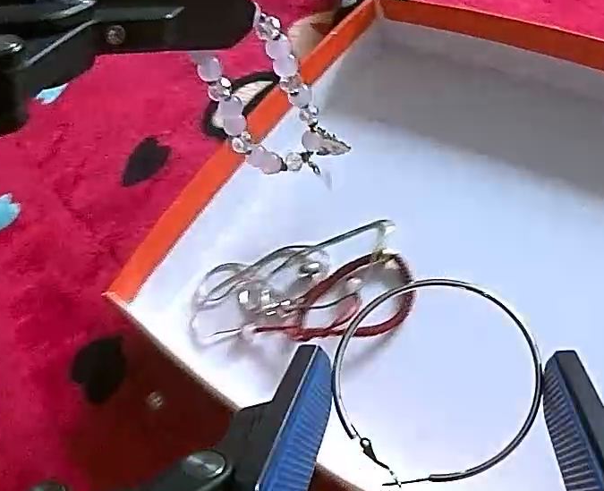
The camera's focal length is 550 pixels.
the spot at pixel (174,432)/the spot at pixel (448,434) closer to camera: The spot at pixel (448,434)
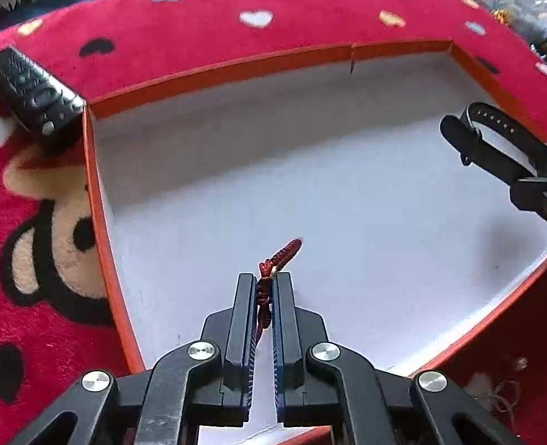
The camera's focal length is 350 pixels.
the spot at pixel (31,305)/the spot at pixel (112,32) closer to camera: The spot at pixel (31,305)
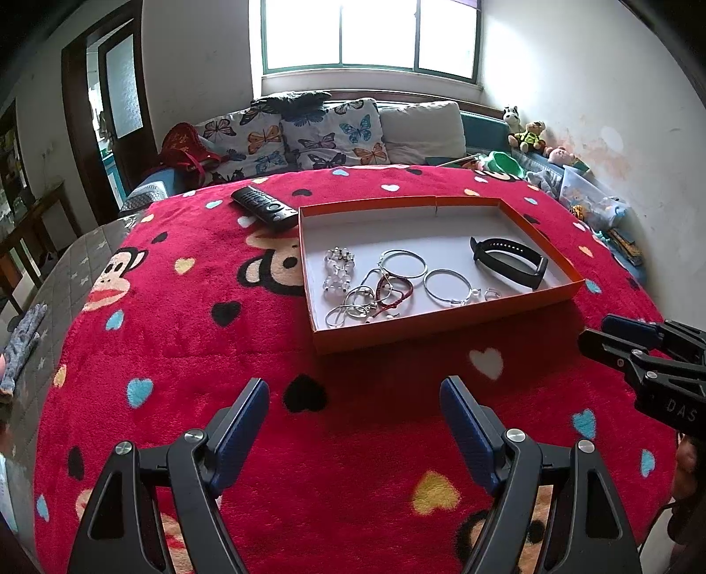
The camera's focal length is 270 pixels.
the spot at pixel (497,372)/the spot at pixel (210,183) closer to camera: The spot at pixel (497,372)
